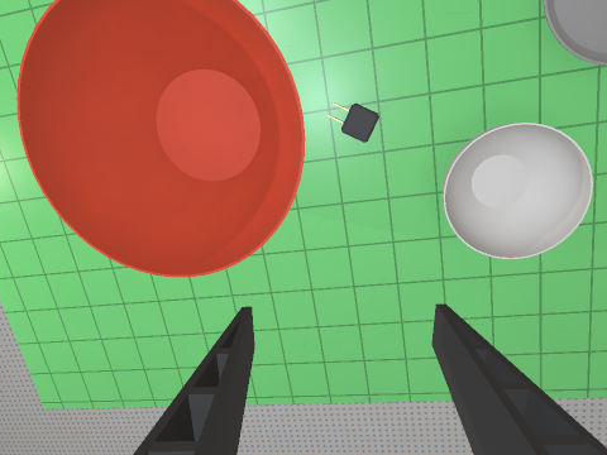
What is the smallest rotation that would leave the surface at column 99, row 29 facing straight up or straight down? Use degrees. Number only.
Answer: 63
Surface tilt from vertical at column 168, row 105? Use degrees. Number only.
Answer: 90
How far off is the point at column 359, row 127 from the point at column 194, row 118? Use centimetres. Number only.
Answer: 17.8
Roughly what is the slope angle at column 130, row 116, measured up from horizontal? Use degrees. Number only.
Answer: 51
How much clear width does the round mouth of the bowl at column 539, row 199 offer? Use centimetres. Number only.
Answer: 12.0
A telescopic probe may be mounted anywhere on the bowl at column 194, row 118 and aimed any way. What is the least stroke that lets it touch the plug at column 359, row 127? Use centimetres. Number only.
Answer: 4.8
